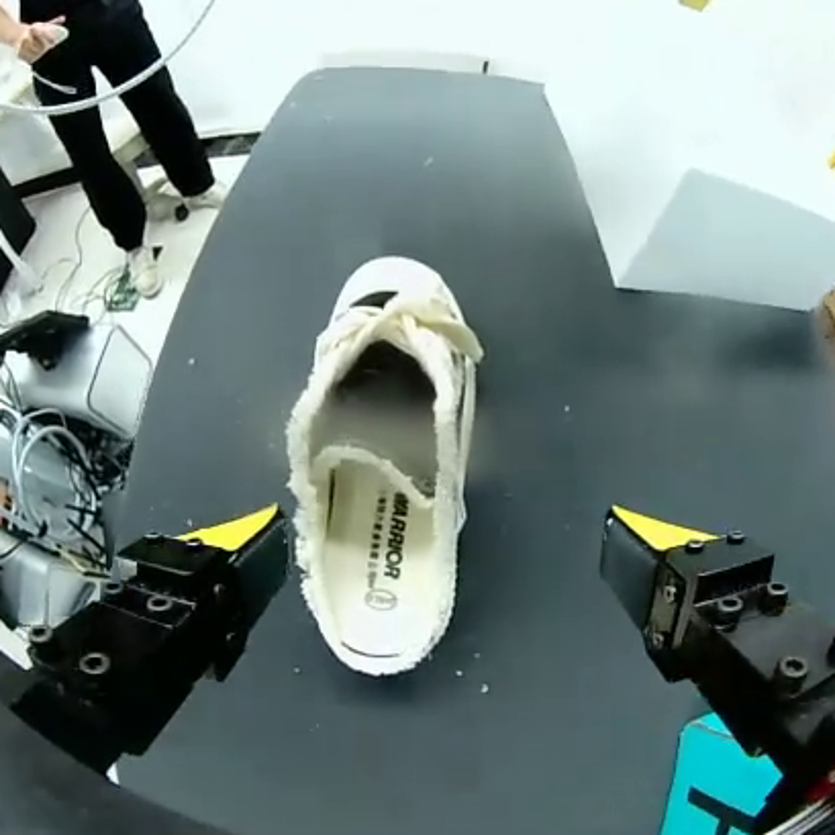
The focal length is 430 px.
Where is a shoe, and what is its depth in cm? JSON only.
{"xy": [380, 503], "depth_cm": 23.4}
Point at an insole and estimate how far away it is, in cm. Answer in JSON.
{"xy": [376, 556], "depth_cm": 21.9}
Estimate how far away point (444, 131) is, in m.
0.449
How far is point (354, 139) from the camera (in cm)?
43.2
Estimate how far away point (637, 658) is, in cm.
21.9
